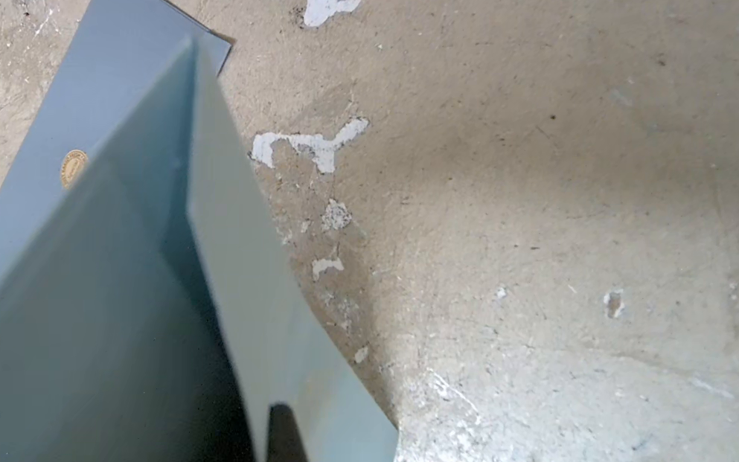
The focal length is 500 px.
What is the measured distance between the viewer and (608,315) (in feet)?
0.715

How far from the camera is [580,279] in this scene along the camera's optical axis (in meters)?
0.219

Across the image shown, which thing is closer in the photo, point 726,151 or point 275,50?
point 726,151

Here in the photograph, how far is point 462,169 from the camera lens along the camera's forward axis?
228 mm

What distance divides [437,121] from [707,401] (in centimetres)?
13.0

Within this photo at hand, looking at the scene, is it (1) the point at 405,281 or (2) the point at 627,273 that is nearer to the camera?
(2) the point at 627,273

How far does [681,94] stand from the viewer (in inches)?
8.20

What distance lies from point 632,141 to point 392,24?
10.5 cm

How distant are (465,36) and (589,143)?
2.50 inches

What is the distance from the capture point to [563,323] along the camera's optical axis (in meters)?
0.222

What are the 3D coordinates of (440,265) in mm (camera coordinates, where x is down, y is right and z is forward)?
(12, 28, 231)

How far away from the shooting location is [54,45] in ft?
0.914

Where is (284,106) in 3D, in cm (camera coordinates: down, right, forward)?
(-5.9, -4.3, 24.5)

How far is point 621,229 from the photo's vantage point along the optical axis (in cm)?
21.5

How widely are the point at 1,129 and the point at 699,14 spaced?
37.7 centimetres

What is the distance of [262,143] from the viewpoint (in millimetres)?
249

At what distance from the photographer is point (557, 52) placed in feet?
0.712

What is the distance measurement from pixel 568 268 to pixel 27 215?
0.298 m

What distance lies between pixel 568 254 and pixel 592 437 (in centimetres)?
6.3

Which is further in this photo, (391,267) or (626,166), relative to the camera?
(391,267)

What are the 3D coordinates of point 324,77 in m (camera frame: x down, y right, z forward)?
(-0.070, -0.022, 0.240)
